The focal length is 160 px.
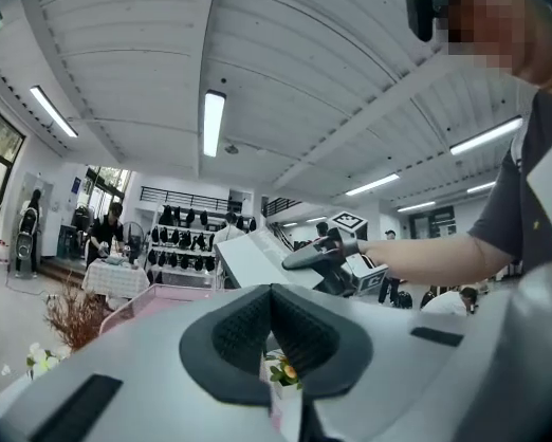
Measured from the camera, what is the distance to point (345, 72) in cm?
115.7

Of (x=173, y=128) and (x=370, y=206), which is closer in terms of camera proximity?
(x=173, y=128)

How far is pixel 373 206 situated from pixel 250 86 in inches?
191.88

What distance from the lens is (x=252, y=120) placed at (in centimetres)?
193.0

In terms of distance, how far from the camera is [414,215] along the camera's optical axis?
4.928 metres

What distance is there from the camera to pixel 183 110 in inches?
65.78

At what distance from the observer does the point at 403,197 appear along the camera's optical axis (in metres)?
4.405

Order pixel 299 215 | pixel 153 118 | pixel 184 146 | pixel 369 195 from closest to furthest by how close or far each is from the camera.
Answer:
pixel 153 118 → pixel 184 146 → pixel 369 195 → pixel 299 215

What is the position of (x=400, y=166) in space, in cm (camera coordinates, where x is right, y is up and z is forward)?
(259.9, 109.9, 274.4)

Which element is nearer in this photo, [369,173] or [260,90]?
[260,90]

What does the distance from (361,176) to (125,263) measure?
470.0 centimetres

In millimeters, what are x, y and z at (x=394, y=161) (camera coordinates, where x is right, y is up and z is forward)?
(2335, 1136, 2592)

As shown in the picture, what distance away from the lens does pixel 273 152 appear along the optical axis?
8.349ft

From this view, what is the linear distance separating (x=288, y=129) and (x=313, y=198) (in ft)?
9.033

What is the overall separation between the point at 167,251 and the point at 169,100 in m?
2.379

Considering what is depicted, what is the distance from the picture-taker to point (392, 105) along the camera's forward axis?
1256 mm

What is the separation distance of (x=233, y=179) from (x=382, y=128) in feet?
10.523

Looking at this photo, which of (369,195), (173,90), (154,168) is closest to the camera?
(173,90)

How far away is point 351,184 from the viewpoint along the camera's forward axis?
151.37 inches

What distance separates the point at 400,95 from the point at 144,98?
303.8 centimetres

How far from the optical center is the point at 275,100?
161.2 cm

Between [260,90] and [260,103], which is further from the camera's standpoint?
[260,103]

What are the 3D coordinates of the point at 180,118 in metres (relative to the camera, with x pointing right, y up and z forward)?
(-1.372, 1.457, 1.816)
